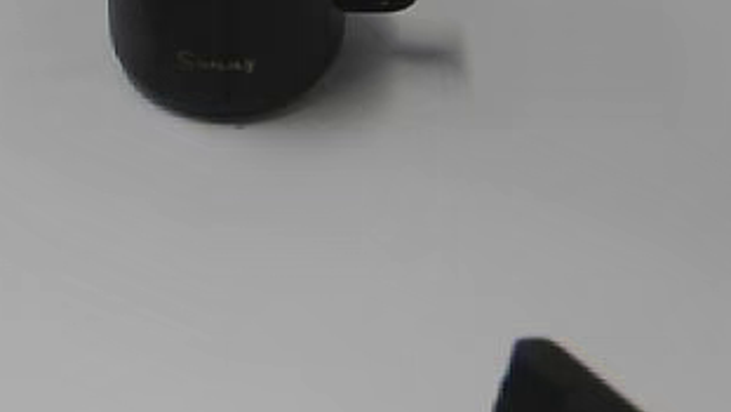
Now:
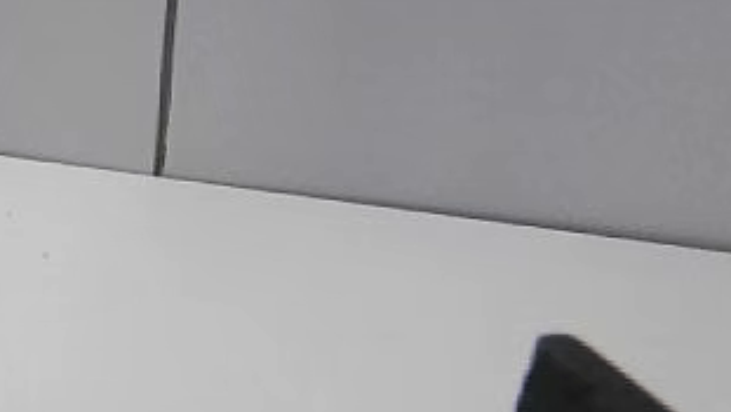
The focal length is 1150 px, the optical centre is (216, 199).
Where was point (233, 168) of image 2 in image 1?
out of view
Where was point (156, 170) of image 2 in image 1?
out of view
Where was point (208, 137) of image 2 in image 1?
out of view
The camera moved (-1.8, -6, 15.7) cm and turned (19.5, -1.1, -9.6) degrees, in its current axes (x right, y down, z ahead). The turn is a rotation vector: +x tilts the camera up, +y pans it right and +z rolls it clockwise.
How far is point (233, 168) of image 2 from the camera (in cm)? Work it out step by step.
Match in image 1: out of view, so can't triangulate
Depth ≈ 52.1 cm
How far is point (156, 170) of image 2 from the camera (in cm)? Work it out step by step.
Match in image 1: out of view, so can't triangulate
Depth ≈ 52.8 cm
